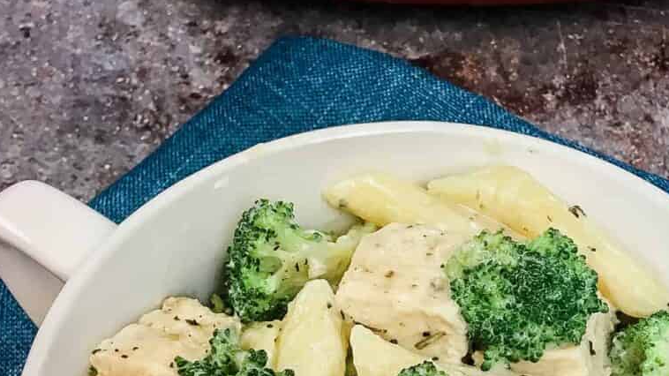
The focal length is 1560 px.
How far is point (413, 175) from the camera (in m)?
0.302
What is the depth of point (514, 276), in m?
0.270
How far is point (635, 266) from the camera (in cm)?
28.9
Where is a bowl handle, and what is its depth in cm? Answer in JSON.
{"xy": [39, 240], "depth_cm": 26.9}
